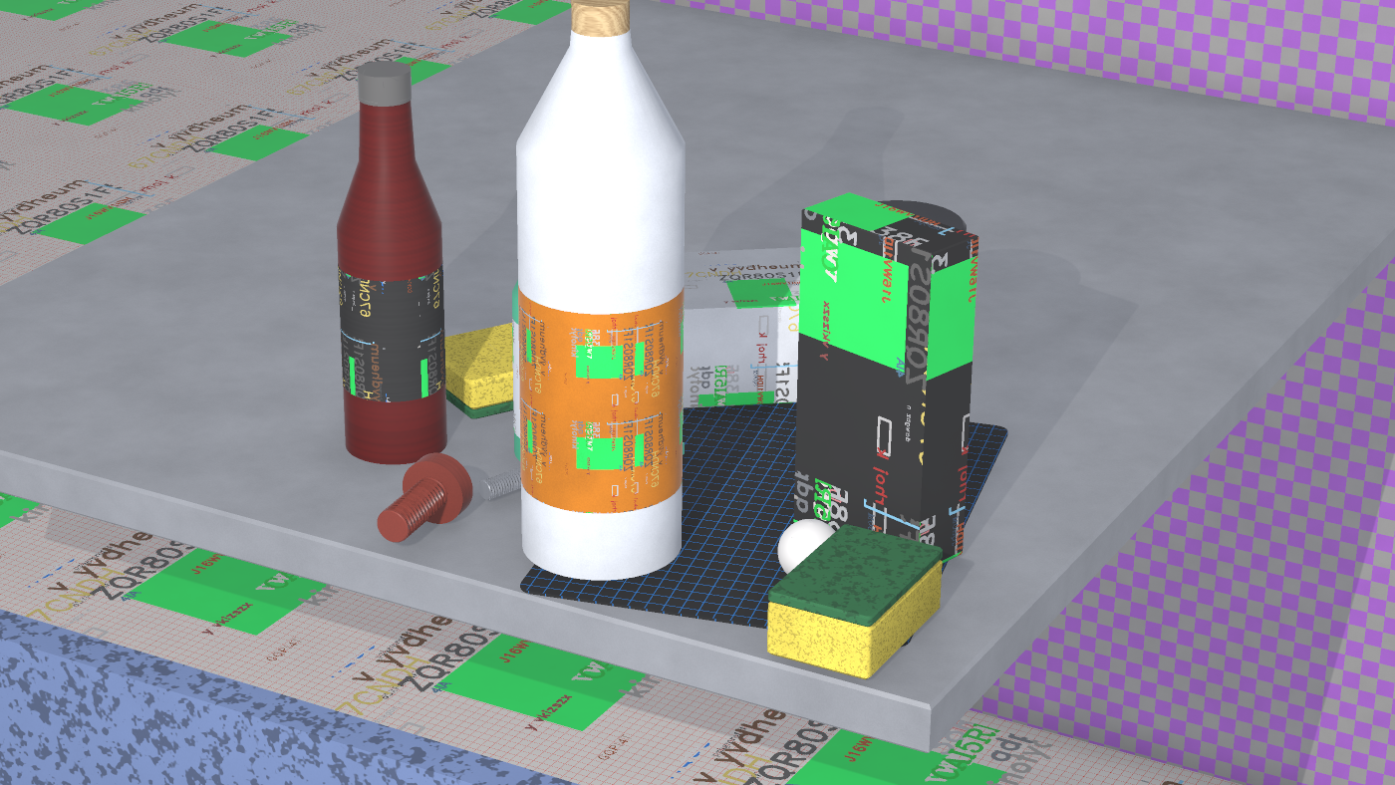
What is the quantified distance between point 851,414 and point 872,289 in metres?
0.077

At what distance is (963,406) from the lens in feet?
5.337

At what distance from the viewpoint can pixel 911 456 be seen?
1.620 meters

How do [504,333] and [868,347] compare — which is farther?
[504,333]

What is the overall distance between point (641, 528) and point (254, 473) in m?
0.260

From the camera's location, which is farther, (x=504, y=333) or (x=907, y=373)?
(x=504, y=333)

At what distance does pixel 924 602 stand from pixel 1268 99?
928mm

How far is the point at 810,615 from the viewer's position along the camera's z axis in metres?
1.540

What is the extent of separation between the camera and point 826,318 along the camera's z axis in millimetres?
1636

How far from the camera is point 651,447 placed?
161.4 cm

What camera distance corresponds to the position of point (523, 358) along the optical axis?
1.613m

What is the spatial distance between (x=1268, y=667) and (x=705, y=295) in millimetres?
918

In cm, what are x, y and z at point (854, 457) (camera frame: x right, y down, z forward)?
(8.5, 3.5, 165.1)

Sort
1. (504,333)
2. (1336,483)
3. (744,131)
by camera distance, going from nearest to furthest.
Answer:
(504,333)
(744,131)
(1336,483)

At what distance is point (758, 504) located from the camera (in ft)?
5.651

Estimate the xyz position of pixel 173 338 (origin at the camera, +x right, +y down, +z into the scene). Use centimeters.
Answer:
(-33.4, -3.5, 193.7)

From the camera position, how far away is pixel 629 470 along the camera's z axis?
161.2 centimetres
